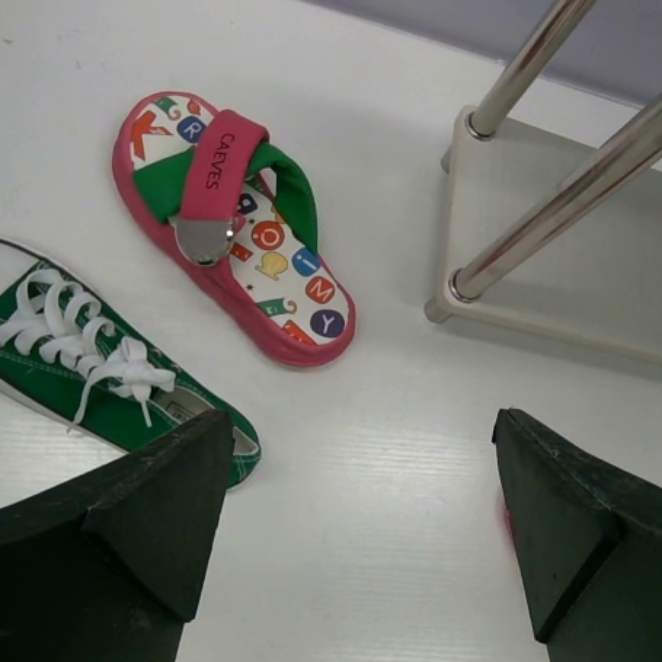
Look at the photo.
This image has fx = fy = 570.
- In a horizontally flipped copy of this photo, which side of the flip-flop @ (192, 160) would the green sneaker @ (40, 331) be on: right or left?
- right
- Pushed sideways the short way to the frame's border, which border does the flip-flop hit, right or left?
- left
- During a right-to-left gripper sweep in the camera's view, is the green sneaker reached after or before the gripper's present spot?
- after
